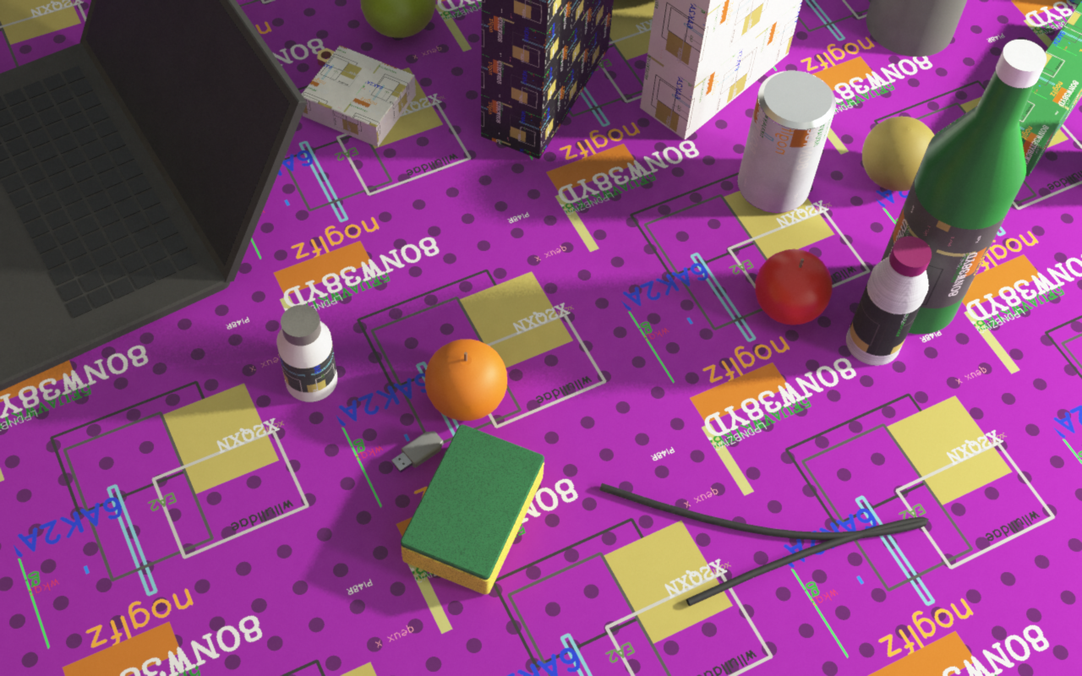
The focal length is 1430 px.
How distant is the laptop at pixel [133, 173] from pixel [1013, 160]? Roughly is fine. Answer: ~75 cm.
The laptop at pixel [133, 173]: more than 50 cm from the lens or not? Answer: Yes.
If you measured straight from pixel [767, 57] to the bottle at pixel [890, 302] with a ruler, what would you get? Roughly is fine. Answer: ~34 cm.
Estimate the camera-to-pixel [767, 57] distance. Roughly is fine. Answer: ~136 cm.
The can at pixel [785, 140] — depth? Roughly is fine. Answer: ~121 cm.
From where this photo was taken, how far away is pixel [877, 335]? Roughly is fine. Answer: ~118 cm.
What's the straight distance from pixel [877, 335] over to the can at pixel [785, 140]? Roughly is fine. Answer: ~18 cm.
